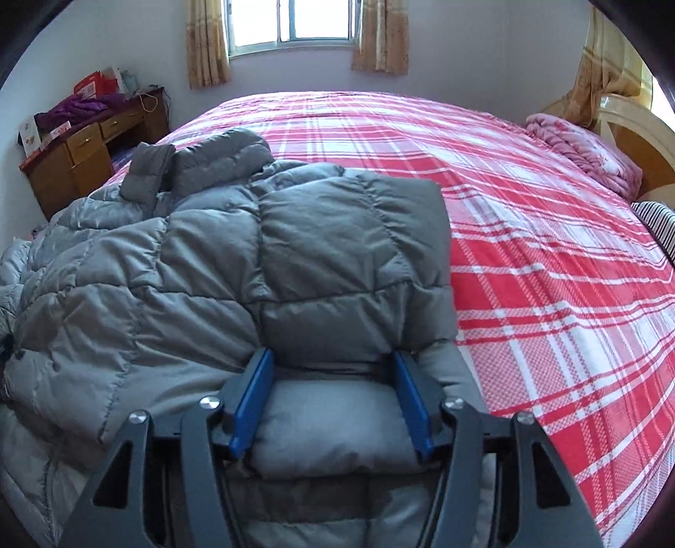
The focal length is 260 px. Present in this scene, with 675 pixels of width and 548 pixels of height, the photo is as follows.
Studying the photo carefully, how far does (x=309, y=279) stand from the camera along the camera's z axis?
0.381 feet

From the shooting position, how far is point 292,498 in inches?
3.15

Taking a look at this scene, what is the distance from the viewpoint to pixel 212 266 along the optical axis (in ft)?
0.402

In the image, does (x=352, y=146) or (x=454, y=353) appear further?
(x=352, y=146)

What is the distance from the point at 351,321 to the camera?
11.1 centimetres

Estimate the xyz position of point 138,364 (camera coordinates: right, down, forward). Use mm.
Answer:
(-97, 38, 104)

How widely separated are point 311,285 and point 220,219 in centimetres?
6.8

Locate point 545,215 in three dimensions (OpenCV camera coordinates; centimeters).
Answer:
(27.7, -9.7, 24.0)

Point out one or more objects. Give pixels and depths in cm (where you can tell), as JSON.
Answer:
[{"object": "pink blanket", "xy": [591, 156]}, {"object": "striped pillow", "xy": [658, 228]}, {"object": "wooden desk", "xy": [85, 143]}, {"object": "grey puffy jacket", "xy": [211, 261], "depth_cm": 12.3}]

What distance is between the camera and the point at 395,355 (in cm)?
10.9

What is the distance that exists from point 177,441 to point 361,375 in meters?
0.082

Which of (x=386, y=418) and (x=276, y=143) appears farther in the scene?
(x=276, y=143)

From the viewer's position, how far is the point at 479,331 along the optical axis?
0.472ft

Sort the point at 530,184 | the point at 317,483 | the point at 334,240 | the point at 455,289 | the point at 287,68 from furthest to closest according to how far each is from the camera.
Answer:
the point at 287,68 → the point at 530,184 → the point at 455,289 → the point at 334,240 → the point at 317,483

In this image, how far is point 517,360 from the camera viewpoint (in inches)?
5.04

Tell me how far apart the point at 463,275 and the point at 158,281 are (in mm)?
199

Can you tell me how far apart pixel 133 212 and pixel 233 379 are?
0.778 feet

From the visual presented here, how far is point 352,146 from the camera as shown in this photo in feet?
1.178
